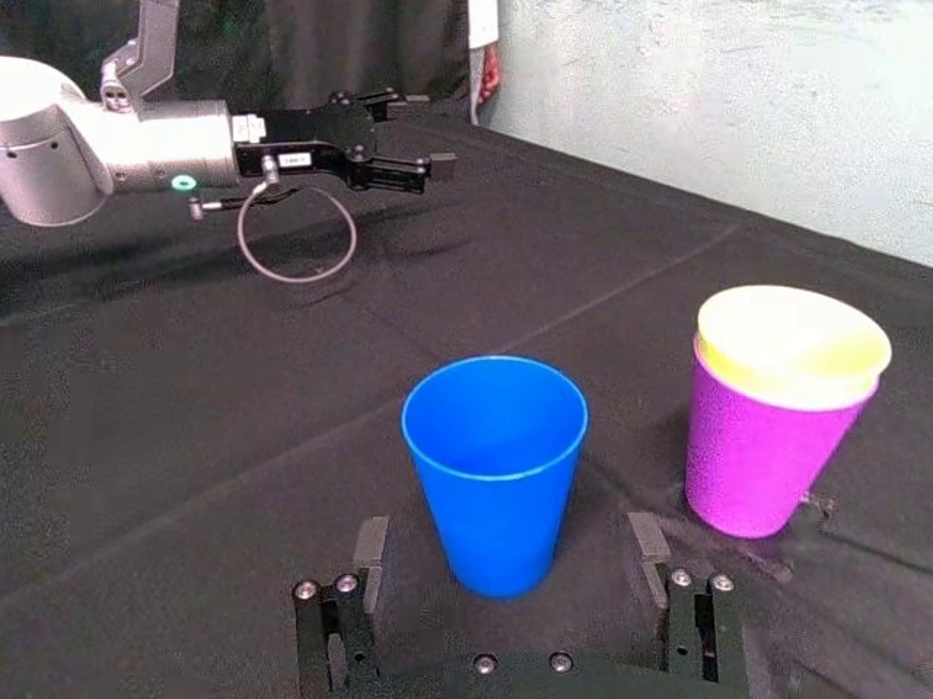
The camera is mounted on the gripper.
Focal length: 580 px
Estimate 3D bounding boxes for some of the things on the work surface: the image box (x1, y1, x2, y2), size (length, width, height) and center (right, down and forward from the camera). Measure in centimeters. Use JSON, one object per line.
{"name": "purple plastic cup", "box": [685, 342, 878, 539], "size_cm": [5.7, 1.8, 7.8], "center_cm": [11.1, 4.9, 22.4]}
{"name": "blue plastic cup", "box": [401, 357, 589, 599], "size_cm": [6.4, 6.2, 8.4], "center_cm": [1.1, 5.4, 22.1]}

